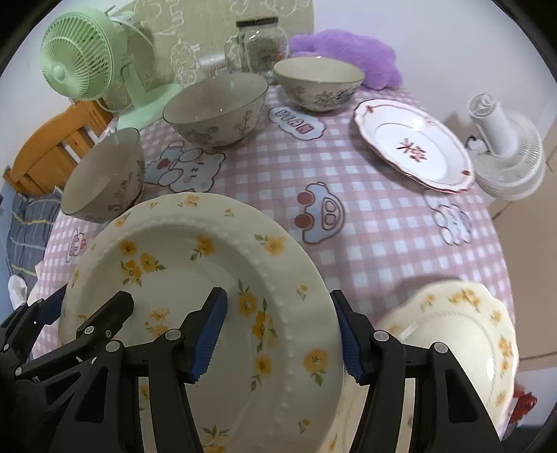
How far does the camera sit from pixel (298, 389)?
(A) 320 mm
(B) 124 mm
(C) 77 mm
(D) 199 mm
(C)
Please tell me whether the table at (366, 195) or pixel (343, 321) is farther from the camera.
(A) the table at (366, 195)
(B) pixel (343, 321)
(A)
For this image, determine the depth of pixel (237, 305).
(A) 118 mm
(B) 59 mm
(A)
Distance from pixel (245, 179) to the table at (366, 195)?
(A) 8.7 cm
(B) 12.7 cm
(B)
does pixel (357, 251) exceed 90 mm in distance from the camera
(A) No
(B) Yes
(B)
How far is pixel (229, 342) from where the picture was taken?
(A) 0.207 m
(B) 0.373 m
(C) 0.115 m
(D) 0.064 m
(C)
